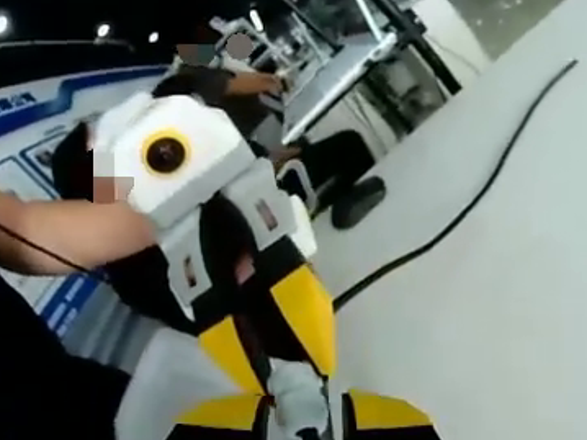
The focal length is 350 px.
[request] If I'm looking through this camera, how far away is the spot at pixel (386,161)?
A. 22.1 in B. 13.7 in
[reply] A.
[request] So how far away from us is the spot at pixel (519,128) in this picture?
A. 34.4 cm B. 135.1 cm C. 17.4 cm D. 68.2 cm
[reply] A.
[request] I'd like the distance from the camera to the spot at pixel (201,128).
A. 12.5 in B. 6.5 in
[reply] B.
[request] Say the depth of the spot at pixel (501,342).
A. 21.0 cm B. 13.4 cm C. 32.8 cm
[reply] A.
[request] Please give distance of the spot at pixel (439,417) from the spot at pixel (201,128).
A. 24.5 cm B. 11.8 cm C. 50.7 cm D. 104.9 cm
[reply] A.
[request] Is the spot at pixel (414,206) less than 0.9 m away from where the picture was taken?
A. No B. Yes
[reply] B.
